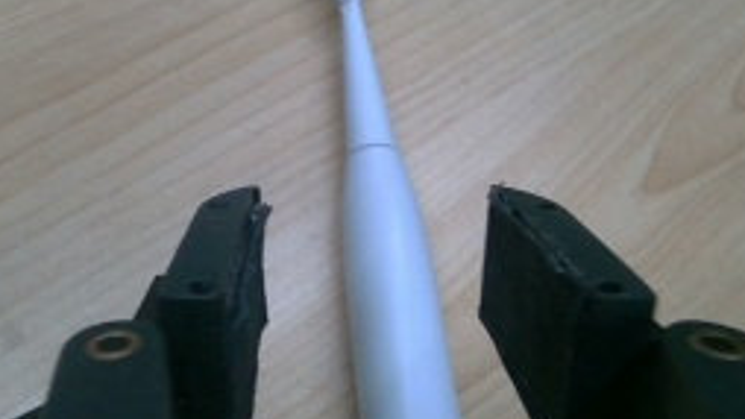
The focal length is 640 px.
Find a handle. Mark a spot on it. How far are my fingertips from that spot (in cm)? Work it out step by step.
Where the fingertips would meet: pixel (362, 244), depth ≈ 11.4 cm
Handle: pixel (379, 247), depth ≈ 17.2 cm
Ahead = object depth - fingertip depth = 17.2 - 11.4 = 5.8 cm
Right of the fingertips ≈ 1.0 cm
Down from the fingertips ≈ 0.5 cm
Distance = √(ahead² + right² + down²) = √(5.8² + 1.0² + 0.5²) = 5.9 cm
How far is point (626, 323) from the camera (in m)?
0.073
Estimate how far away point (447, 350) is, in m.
0.165
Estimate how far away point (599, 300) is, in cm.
7.2
